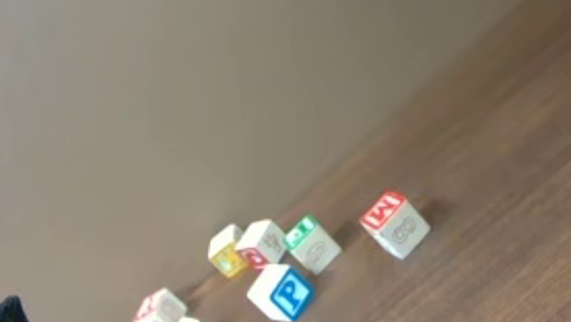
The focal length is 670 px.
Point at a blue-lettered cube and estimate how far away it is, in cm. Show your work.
Location: (279, 292)
Edges: (261, 276), (304, 311)
Size in pixels = sqrt((304 - 261)**2 + (311 - 276)**2) = 55 px
Physical size ~ 4.1 cm
Depth = focal length * physical size / size in pixels = 670 * 4.1 / 55 = 49.9 cm
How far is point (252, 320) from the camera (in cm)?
52.3
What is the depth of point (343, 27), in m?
0.627
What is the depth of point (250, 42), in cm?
60.6
